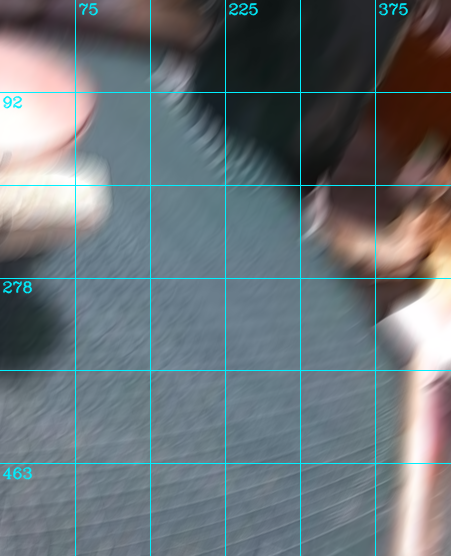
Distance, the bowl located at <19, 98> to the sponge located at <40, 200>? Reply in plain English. It's about 126 millimetres.
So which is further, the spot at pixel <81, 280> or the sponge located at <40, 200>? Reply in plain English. It would be the spot at pixel <81, 280>.
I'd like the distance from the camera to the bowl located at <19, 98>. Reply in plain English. Depth: 220 millimetres.
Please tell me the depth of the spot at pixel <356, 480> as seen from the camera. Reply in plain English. Maybe 216 millimetres.
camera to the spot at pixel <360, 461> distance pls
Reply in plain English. 225 millimetres, roughly.
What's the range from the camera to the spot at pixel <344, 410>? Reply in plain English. Close to 242 millimetres.
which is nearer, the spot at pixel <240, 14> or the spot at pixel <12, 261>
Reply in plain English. The spot at pixel <12, 261>.
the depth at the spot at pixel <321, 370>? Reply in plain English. It's roughly 255 millimetres from the lens.
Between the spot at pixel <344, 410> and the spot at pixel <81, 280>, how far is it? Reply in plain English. approx 138 millimetres
